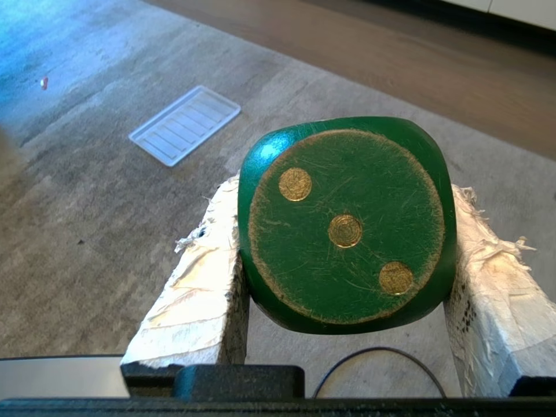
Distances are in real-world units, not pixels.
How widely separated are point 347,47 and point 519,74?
540mm

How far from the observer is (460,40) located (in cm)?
117.8

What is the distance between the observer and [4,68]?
4.363 ft

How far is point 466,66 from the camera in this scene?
1097mm

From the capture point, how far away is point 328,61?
1174 mm

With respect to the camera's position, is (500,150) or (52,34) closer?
(500,150)

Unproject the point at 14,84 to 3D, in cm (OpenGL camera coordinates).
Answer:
(-85.4, 40.2, -127.0)

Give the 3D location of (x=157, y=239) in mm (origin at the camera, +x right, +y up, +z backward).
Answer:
(-272, -71, -861)

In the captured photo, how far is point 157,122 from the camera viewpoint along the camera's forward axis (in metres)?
1.08

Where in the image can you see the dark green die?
[346, 229]

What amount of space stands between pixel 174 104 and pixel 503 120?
936 millimetres

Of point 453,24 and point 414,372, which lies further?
point 453,24

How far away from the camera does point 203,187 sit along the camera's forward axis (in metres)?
0.93

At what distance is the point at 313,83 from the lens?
1.12 m

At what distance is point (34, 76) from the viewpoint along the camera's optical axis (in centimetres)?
128.5

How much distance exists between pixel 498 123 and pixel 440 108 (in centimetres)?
15.8

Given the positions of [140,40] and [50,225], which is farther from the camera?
[140,40]

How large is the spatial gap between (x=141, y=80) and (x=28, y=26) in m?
0.64
